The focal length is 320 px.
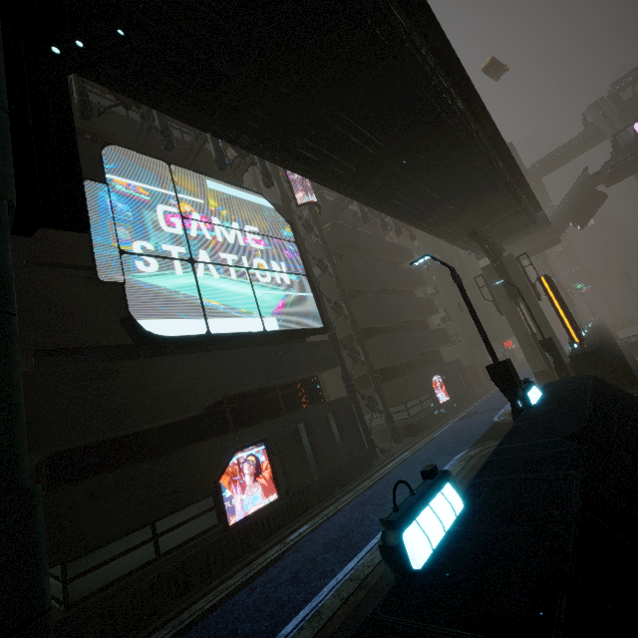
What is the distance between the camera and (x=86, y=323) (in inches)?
365

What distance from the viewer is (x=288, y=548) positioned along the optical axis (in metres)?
9.16

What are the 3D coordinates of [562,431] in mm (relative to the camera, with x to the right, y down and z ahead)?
(3611, 1662, 4727)

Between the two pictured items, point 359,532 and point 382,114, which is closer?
point 359,532

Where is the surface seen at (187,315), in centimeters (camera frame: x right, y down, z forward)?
(-466, -12, 1134)

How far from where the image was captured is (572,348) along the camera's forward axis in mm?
17328

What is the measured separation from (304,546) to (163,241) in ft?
36.4

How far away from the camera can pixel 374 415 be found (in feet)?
70.7

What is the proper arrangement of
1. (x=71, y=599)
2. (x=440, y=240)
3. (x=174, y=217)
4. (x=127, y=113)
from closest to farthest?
(x=71, y=599) → (x=174, y=217) → (x=127, y=113) → (x=440, y=240)

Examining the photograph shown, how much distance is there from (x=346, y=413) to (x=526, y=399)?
948 cm

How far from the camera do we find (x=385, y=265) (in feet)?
84.5

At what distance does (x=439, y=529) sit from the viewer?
2.81 meters

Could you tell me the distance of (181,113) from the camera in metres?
8.20

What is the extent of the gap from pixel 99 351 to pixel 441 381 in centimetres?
2178

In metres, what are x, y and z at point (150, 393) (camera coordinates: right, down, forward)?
(-5.14, 2.26, 9.71)

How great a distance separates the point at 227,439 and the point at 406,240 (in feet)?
112

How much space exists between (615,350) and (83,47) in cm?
2245

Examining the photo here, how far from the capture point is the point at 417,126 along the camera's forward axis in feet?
35.2

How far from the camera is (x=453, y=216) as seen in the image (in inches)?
722

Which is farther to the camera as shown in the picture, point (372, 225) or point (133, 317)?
point (372, 225)

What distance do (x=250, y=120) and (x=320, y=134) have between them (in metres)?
2.24

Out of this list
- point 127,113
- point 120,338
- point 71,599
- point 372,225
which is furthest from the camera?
point 372,225

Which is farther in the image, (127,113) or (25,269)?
(127,113)
